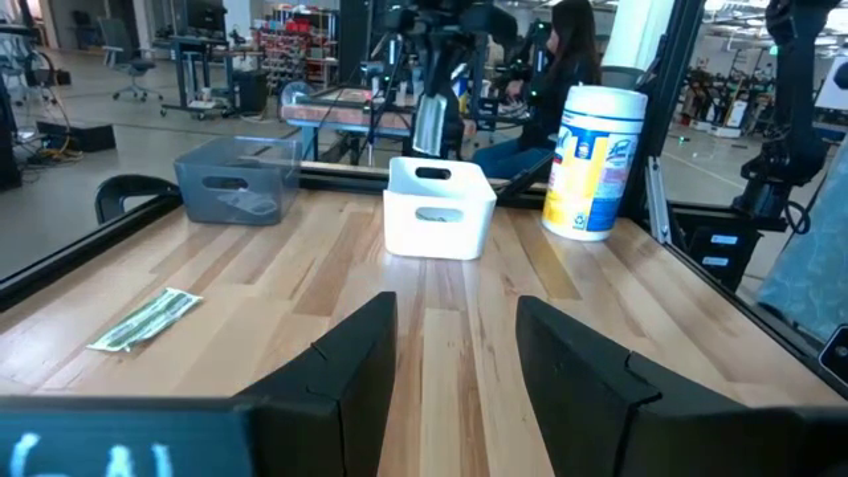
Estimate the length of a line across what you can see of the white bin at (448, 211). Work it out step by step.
True size: about 12.7 cm
Opposite edges: (385, 204), (490, 213)
Size in pixels = sqrt((490 - 385)^2 + (213 - 204)^2) = 105 px
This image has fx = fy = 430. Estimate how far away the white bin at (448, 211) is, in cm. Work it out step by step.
Distance = focal length * true size / size in pixels = 430 * 12.7 / 105 = 52.0 cm
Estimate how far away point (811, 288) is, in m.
2.200
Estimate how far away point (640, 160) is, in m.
0.734
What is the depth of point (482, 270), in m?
0.526
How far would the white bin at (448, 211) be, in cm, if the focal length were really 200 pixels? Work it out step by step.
Distance = focal length * true size / size in pixels = 200 * 12.7 / 105 = 24.2 cm
